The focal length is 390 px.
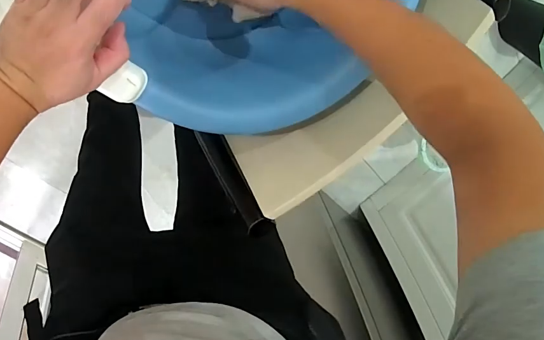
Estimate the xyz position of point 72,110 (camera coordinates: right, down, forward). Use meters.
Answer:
(-0.579, -0.185, 1.034)

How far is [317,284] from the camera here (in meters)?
0.97

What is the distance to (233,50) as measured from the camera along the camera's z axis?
1.564 feet

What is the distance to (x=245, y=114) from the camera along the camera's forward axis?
389 millimetres

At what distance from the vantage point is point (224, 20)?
1.557ft

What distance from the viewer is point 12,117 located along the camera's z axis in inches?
10.11

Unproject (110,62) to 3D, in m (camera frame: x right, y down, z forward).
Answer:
(-0.131, -0.091, 0.296)

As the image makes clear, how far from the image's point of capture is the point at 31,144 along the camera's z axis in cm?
111.1

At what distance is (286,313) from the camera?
44.9 cm

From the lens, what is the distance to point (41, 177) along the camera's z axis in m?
1.17

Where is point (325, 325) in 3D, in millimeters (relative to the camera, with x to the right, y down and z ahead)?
(75, 199, 478)

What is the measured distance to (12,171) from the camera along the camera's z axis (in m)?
1.12
